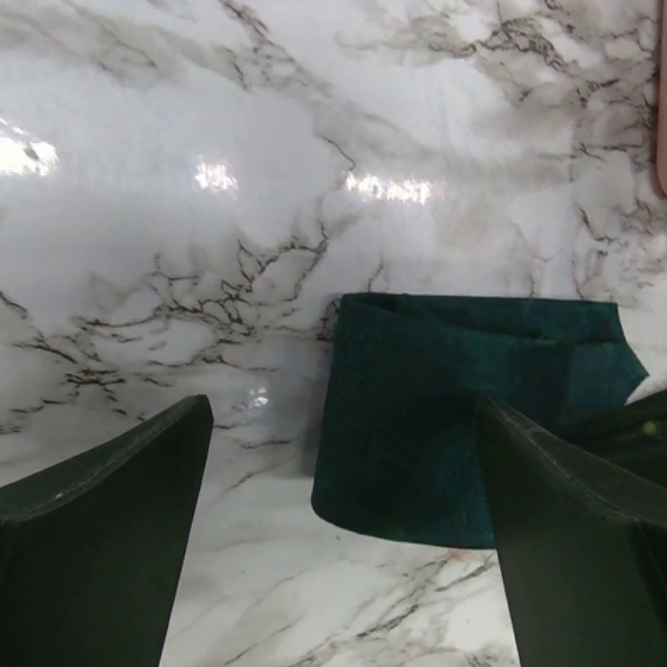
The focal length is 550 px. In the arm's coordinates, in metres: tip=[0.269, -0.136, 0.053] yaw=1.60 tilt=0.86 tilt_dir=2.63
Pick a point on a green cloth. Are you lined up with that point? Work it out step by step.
Green cloth: at (456, 417)
Where the gripper would land if lowered vertically: (283, 379)
Gap right in the picture: about 0.039 m
Gap up in the picture: about -0.008 m
Picture right, in the arm's axes = (cos(yaw), sin(yaw)) = (cos(1.60), sin(1.60)) = (-0.029, 1.000)
Picture up, in the arm's axes = (-sin(yaw), cos(yaw)) = (-1.000, -0.029)
Move = gap right * picture right + gap up * picture up = 0.039 * (-0.029, 1.000) + (-0.008) * (-1.000, -0.029) = (0.007, 0.039) m
New position = tip + move = (0.269, -0.136) + (0.007, 0.039) = (0.276, -0.097) m
Length of the move = sqrt(0.007^2 + 0.039^2) = 0.040 m
Lined up (within 0.02 m)? 0.040 >= 0.02, so no
